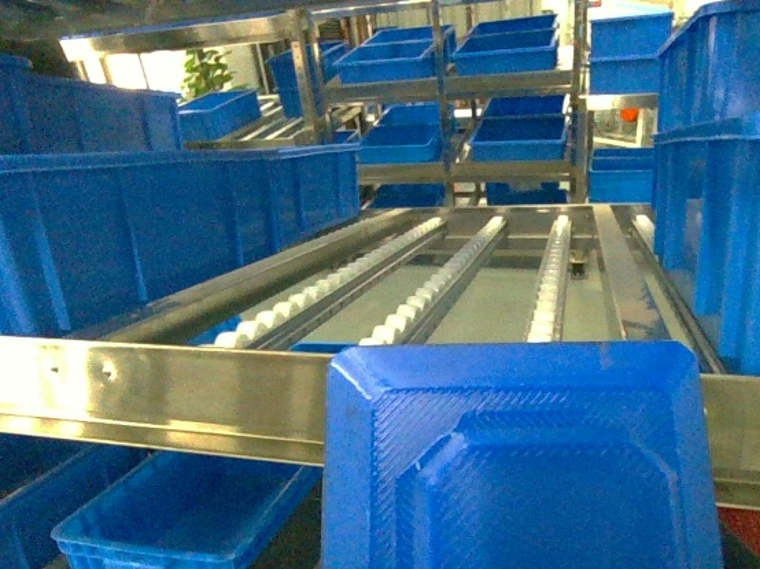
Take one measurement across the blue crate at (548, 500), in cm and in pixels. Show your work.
Real size ≈ 4.5 cm
Edges: (324, 500), (714, 500)
Apparent size = 714 - 324 = 390 px
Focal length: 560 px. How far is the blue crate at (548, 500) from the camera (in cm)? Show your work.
Distance = focal length · real size / apparent size = 560 · 4.5 / 390 = 6.5 cm
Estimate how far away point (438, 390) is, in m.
0.063
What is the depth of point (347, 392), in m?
0.065
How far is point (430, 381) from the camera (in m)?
0.064
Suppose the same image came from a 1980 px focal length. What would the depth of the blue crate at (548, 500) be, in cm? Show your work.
Distance = focal length · real size / apparent size = 1980 · 4.5 / 390 = 22.8 cm
